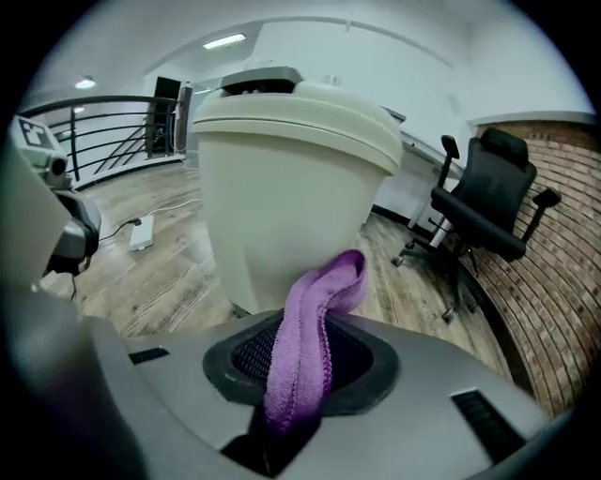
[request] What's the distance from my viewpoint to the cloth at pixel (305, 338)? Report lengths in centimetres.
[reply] 7.9 cm
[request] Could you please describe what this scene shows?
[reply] A gripper holds a purple cloth in front of a large pale bin in an indoor room with a wood-look floor. A black office chair stands near a brick wall on the right, and a dark railing runs along the left side. The walls are mostly white, and there are lights on the ceiling.
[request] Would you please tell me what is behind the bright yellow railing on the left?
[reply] The railing on the left is actually black or dark, not bright yellow.
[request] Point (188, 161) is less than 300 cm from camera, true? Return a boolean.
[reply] true
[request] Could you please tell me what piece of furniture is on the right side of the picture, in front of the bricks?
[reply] It is an office chair with armrests and wheels.
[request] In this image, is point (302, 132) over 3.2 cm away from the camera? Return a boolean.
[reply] true
